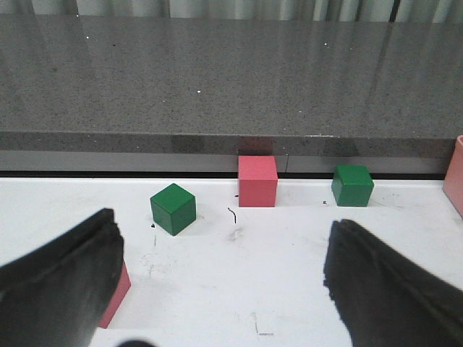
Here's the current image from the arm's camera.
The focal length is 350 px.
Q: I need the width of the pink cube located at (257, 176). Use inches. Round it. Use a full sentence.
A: The pink cube located at (257, 176) is roughly 2 in across.
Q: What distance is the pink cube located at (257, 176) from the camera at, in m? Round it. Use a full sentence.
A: The distance from the camera to the pink cube located at (257, 176) is 0.54 m.
